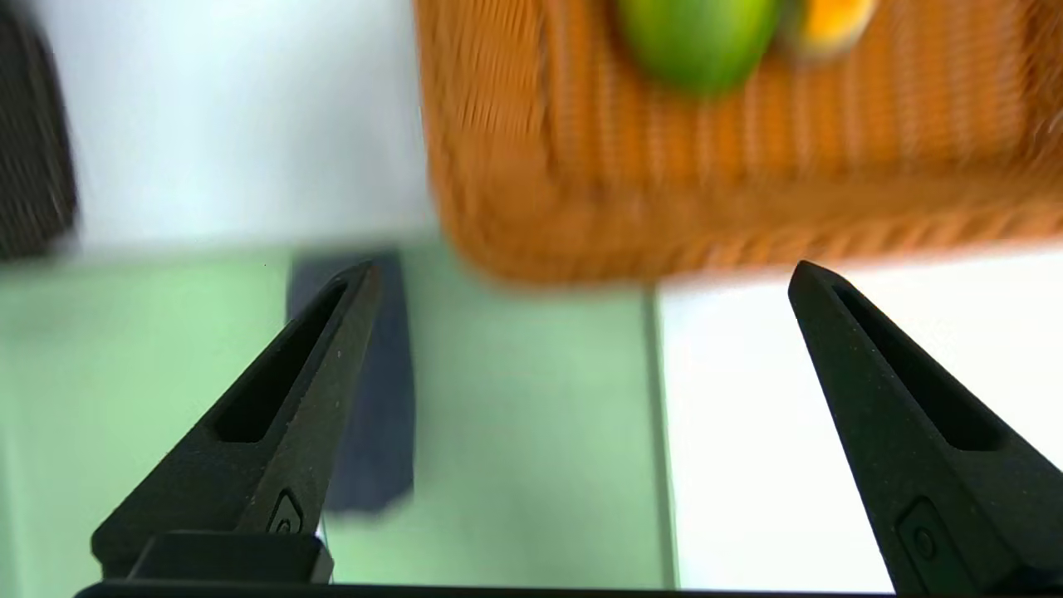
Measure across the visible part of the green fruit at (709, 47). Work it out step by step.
Real size ~ 5.7 cm
Endpoints: (629, 47), (767, 47)
Apparent size = 767 - 629 = 138 px
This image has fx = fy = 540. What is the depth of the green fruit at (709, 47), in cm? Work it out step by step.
Depth = focal length * real size / apparent size = 540 * 5.7 / 138 = 22.3 cm
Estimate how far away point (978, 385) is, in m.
0.274
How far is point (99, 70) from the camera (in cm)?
31.6
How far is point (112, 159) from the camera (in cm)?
31.3
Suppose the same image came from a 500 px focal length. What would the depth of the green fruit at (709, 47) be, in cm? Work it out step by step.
Depth = focal length * real size / apparent size = 500 * 5.7 / 138 = 20.7 cm
